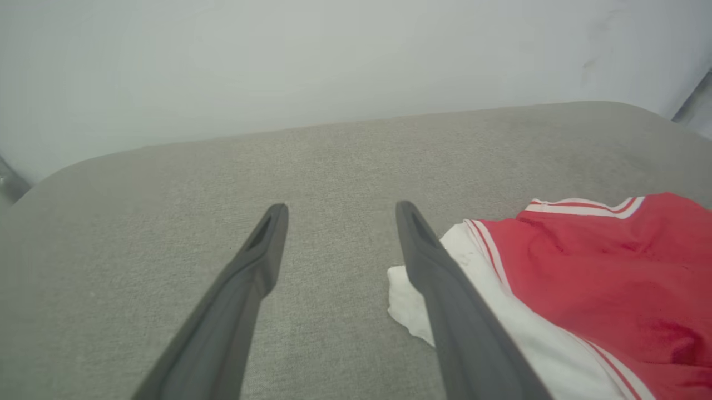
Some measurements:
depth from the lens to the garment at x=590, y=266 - 202mm
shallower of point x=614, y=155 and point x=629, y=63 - point x=614, y=155
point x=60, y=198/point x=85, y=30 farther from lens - point x=85, y=30
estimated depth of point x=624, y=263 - 199mm
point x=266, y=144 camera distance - 403mm
